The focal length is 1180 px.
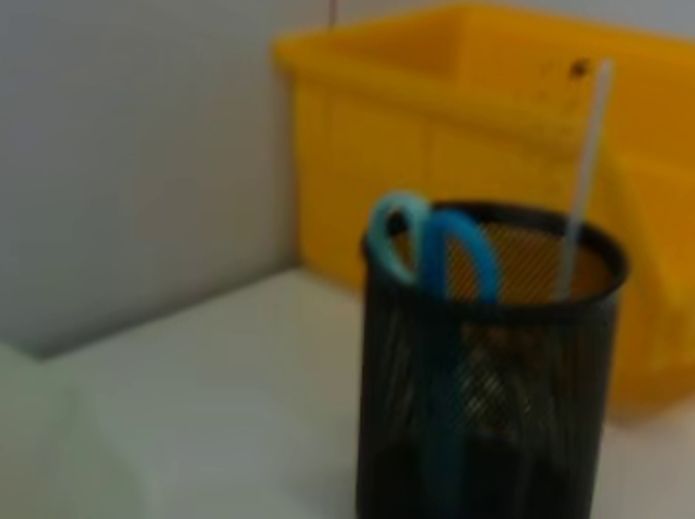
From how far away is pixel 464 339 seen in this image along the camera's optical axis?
14.33 inches

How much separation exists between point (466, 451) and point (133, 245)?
214 mm

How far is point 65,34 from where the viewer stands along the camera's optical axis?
47.7cm

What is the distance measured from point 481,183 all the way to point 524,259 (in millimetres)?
77

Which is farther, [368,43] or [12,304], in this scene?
[368,43]

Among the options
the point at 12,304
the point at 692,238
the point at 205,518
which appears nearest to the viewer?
the point at 205,518

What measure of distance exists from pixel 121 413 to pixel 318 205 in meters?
0.140

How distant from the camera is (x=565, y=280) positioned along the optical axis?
40.8 centimetres

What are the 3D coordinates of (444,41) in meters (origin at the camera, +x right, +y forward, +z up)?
(0.051, 0.641, 0.116)

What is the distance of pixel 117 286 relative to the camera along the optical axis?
0.531 m

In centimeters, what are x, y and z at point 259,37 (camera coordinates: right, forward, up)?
(-4.1, 55.8, 10.4)

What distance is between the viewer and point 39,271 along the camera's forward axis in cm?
49.8

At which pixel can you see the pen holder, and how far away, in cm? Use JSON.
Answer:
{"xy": [487, 391], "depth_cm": 37.0}

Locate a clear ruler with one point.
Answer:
(585,156)

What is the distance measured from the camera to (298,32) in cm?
57.5

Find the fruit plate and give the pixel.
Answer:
(36, 457)

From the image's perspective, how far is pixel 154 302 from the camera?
550mm

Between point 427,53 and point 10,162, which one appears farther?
point 427,53

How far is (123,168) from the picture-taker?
1.694 feet

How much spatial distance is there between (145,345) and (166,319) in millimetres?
16
